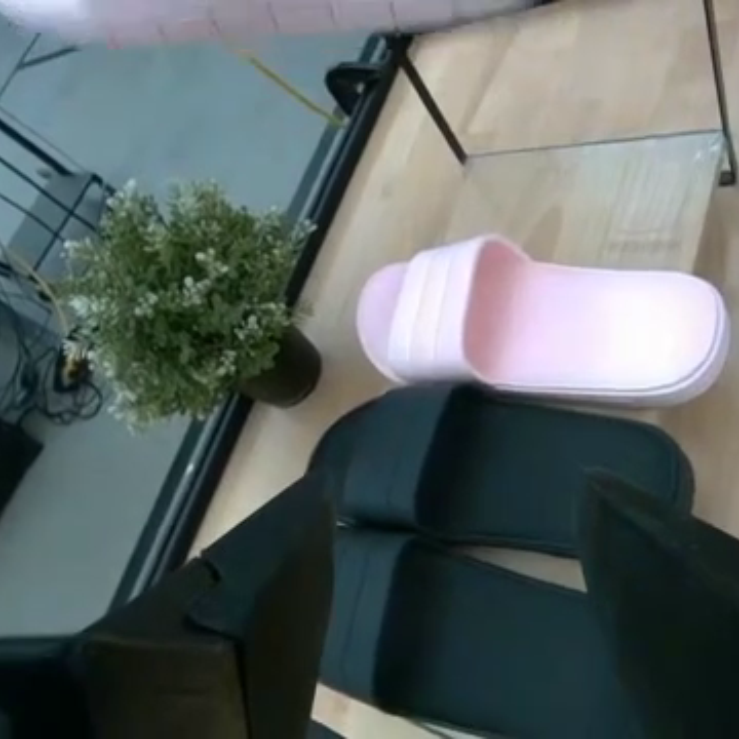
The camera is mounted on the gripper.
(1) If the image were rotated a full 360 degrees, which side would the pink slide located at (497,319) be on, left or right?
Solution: right
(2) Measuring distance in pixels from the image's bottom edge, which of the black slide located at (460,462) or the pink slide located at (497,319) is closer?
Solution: the black slide
